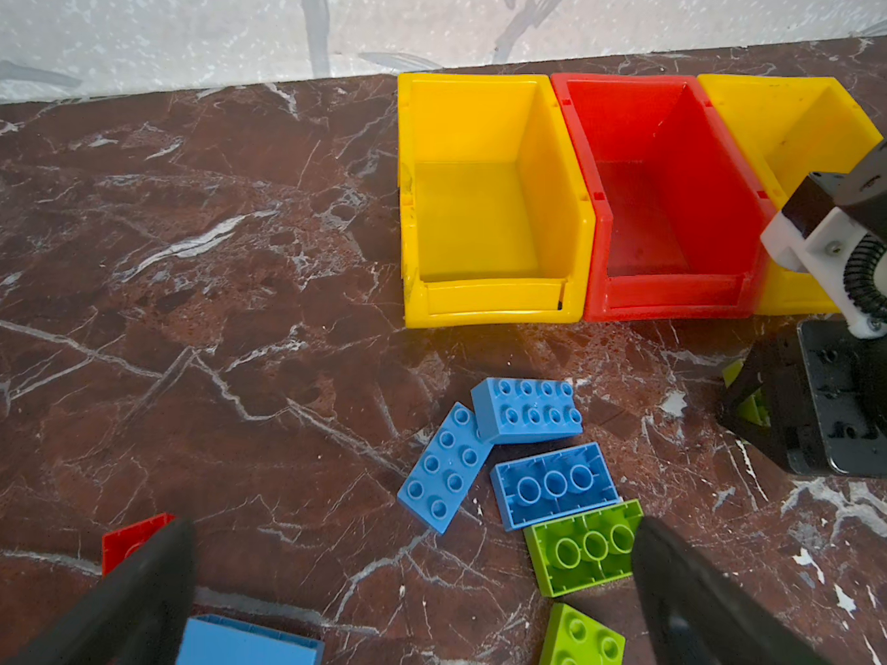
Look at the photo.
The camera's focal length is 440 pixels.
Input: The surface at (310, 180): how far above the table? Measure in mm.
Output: 0 millimeters
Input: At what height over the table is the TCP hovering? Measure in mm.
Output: 178 millimeters
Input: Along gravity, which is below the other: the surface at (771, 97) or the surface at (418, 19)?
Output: the surface at (418, 19)
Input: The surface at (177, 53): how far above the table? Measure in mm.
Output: 16 millimeters
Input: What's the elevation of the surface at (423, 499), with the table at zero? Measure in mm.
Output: 19 millimeters
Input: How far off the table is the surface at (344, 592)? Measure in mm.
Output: 0 millimeters
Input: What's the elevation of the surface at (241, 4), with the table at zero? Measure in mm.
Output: 55 millimeters
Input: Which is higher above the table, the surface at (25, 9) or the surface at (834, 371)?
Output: the surface at (834, 371)
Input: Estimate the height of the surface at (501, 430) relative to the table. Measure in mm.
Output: 42 millimeters
